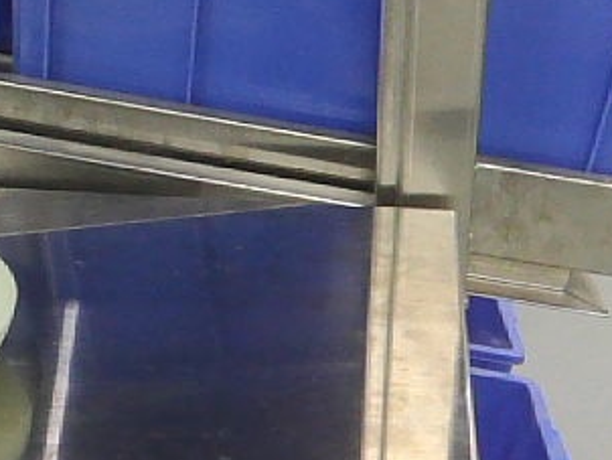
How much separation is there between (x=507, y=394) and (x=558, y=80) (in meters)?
0.613

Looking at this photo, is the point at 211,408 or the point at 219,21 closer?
the point at 211,408

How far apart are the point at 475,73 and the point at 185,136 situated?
0.664 ft

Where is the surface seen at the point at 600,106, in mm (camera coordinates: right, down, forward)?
(204, -86, 693)

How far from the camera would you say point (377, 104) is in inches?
25.72

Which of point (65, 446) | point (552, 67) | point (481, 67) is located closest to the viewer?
point (65, 446)

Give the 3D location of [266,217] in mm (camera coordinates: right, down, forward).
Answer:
(-25, -8, 633)

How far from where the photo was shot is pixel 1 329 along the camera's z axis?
1.409ft

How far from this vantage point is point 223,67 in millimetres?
707

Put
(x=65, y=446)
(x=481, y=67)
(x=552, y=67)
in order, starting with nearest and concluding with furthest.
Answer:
(x=65, y=446) → (x=481, y=67) → (x=552, y=67)

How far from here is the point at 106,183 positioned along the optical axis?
2.232ft

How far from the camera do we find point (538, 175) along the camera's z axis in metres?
0.684

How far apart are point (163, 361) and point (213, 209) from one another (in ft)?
0.646

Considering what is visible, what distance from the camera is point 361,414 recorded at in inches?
16.66

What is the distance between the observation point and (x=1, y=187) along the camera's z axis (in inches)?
26.69

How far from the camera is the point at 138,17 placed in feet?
2.282

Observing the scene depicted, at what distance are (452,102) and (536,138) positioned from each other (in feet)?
0.340

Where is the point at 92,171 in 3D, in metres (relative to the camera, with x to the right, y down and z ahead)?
(-0.142, -0.039, 0.674)

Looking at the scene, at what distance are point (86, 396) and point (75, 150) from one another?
285 millimetres

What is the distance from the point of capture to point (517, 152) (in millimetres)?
709

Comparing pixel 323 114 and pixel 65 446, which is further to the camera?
pixel 323 114

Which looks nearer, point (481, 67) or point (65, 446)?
point (65, 446)

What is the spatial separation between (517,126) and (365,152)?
4.42 inches
